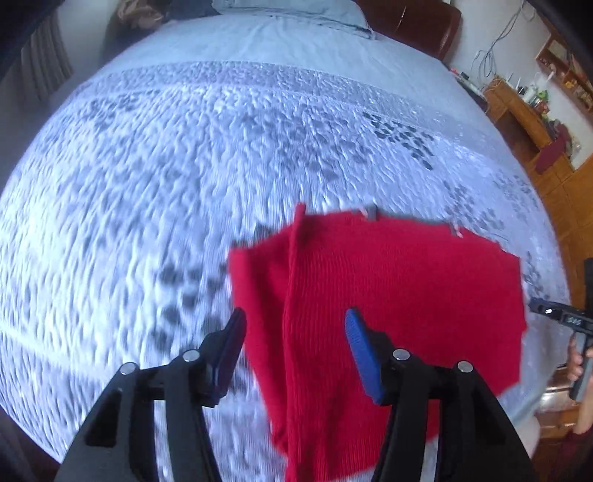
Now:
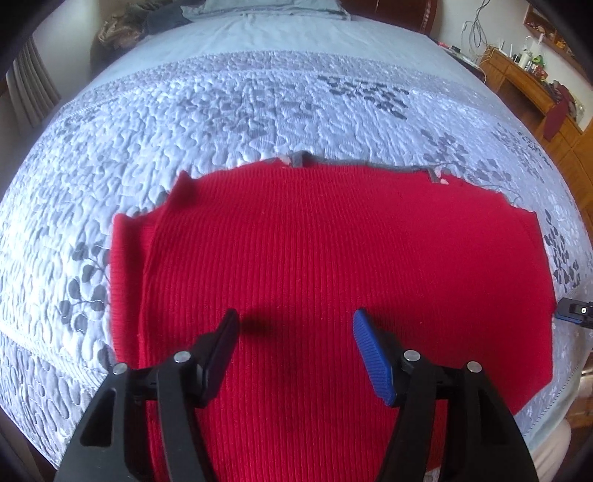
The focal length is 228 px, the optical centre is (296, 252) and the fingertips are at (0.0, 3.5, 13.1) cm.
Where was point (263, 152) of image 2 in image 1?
[341, 198]
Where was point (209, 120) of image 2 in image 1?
[282, 149]
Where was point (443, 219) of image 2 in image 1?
[459, 265]
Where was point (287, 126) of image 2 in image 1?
[351, 170]
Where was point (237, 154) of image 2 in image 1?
[320, 196]
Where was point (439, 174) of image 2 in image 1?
[456, 228]
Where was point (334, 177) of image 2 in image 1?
[395, 230]
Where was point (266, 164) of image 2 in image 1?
[352, 215]
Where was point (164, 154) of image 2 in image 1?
[247, 180]
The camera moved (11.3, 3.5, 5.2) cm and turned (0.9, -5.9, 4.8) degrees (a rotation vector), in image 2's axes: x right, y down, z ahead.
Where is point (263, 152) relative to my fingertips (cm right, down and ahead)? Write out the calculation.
Same point in image 1: (341, 198)
Lens distortion: small
Corrected for the turn = (341, 198) rotated by (-0.9, 5.9, -4.8) degrees = (361, 196)
Shift in x = 361 - 263 = 98 px
Pixels from centre = 361 - 296 = 65 px
Depth = (focal length * move right - pixels from centre * move ahead) / shift = (228 * 11.3 - 65 * 5.2) / 98 = (2576.4 - 338) / 98 = 2238.4 / 98 = 22.8 cm
Right of the camera ~ -3.5 cm
Down from the camera ~ -10.9 cm
Offset = (right, down, depth) - fingertips = (-3.5, -10.9, 22.8) - (0.0, 3.5, 13.1) = (-3.5, -14.4, 9.7) cm
Would closing now pinch that exact spot? no
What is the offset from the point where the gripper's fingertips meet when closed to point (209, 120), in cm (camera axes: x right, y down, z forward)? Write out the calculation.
Same point in image 1: (282, 149)
Lens distortion: too large to triangulate
Depth by eye ~ 24.6 cm
Right of the camera ~ -11.2 cm
Down from the camera ~ -17.1 cm
Offset = (right, down, depth) - fingertips = (-11.2, -17.1, 24.6) - (0.0, 3.5, 13.1) = (-11.2, -20.6, 11.5) cm
Would closing now pinch that exact spot? no
